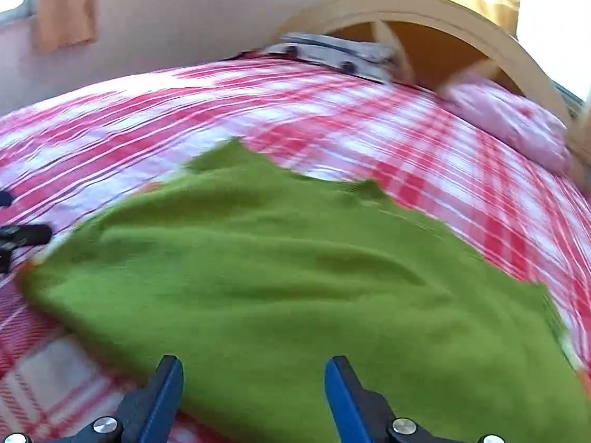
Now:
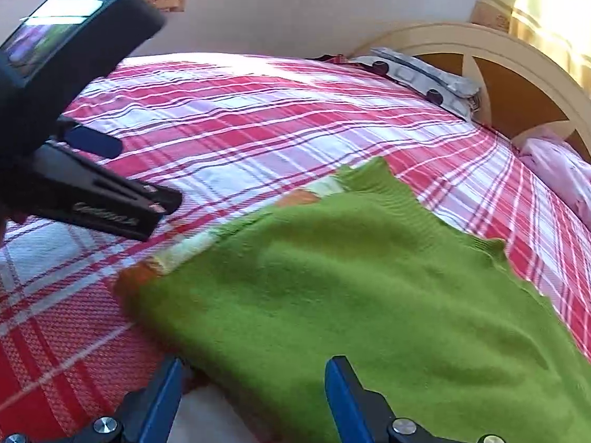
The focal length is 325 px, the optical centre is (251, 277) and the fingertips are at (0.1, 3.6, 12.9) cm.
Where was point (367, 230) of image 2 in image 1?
[198, 199]
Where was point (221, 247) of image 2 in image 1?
[77, 239]
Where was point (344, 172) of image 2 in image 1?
[199, 158]
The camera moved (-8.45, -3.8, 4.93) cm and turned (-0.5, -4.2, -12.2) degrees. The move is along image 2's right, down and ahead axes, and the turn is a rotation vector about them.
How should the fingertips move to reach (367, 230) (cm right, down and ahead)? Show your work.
Match in image 1: (198, 199)
Lens distortion: small
Corrected for the turn = (198, 199) rotated by (0.5, 4.2, 12.2) degrees = (240, 190)
Parallax in x = 240 - 367 = -127 px
Pixels from centre = 240 - 251 = -11 px
Depth = (focal length · move right - pixels from centre · move ahead) / parallax = (325 · (-8.45) - (-11) · 4.93) / (-127) = (-2746.25 - (-54.23)) / (-127) = -2692.02 / (-127) = 21.2 cm
Right of the camera ≈ 8.1 cm
Down from the camera ≈ -3.3 cm
Offset = (right, down, depth) - fingertips = (8.1, -3.3, 21.2) - (0.1, 3.6, 12.9) = (8.0, -6.9, 8.3) cm
Between the fingers? no
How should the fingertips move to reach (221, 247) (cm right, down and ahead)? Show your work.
Match in image 1: (77, 239)
Lens distortion: too large to triangulate
Estimated depth ≈ 16.7 cm
Right of the camera = (x - centre x) · depth / focal length = (221 - 251) · 16.7 / 325 = -1.5 cm
Down from the camera = (y - centre y) · depth / focal length = (247 - 277) · 16.7 / 325 = -1.5 cm
Offset = (right, down, depth) - fingertips = (-1.5, -1.5, 16.7) - (0.1, 3.6, 12.9) = (-1.6, -5.1, 3.8) cm
Between the fingers? no
